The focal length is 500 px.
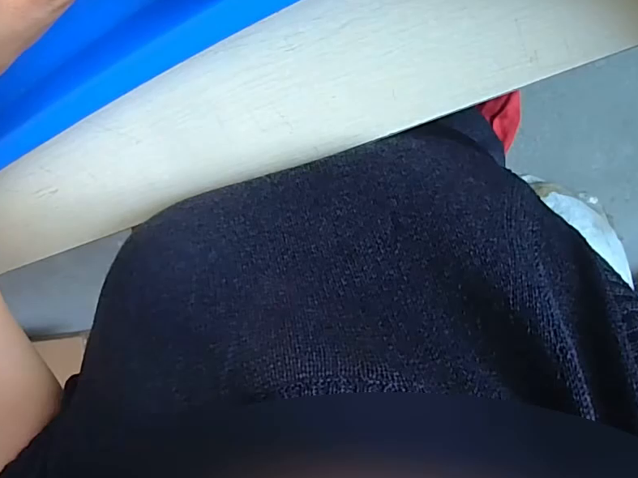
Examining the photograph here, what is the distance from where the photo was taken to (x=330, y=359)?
0.576 feet

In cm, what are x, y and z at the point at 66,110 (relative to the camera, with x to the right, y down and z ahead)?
(-11.0, -5.7, 19.3)

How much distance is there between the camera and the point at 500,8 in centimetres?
20.1

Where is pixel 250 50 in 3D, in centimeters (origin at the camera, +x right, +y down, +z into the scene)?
(-2.9, -8.6, 21.7)

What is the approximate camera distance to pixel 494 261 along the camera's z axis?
0.183 metres

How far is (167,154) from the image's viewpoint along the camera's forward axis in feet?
0.843

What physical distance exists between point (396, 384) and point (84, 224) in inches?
8.78

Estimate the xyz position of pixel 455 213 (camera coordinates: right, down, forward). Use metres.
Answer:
(0.057, -0.010, 0.199)

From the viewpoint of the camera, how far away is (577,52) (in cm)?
21.3

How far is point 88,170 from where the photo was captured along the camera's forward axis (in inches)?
10.30

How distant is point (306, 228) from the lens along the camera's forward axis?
22.0cm

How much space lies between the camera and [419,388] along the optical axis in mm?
166

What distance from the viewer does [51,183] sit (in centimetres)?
26.6
